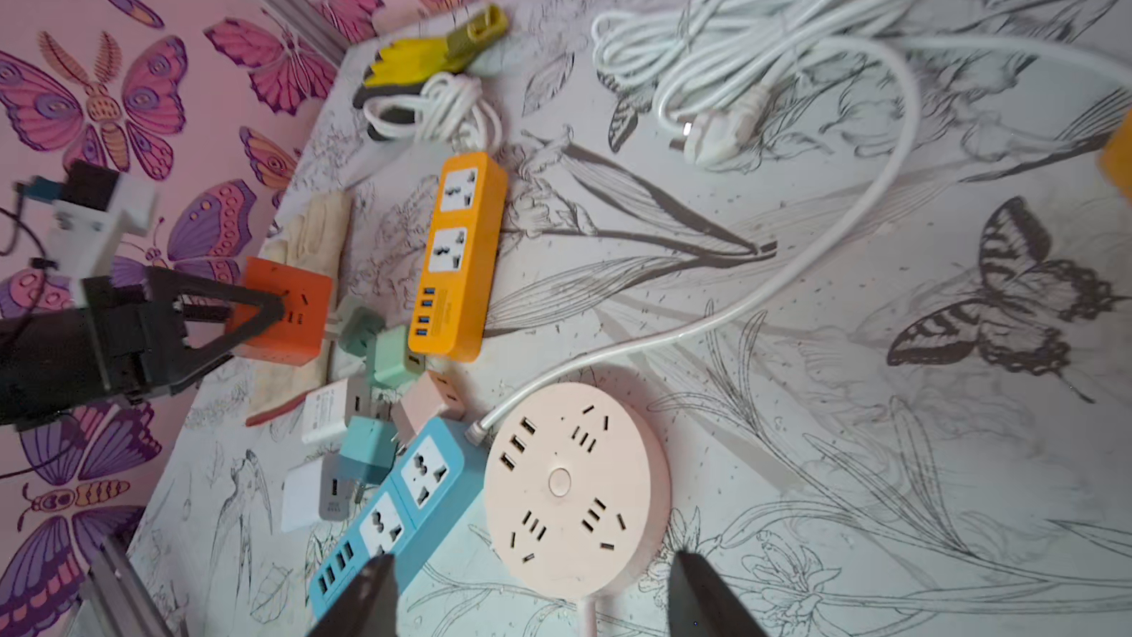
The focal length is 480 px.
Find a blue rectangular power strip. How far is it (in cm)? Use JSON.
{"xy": [399, 506], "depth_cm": 33.3}
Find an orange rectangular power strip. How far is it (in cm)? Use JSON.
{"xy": [460, 251], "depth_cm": 37.8}
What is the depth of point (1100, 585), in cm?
17.4
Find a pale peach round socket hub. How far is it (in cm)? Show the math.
Position in the image: (574, 491)
Opposite edges: (484, 491), (670, 491)
Size in the image = 670 - 484 = 186 px
Real size ≈ 11.1 cm
Distance = focal length * real size / size in the image = 480 * 11.1 / 186 = 28.6 cm
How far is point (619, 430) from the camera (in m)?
0.264
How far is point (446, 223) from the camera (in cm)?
39.3
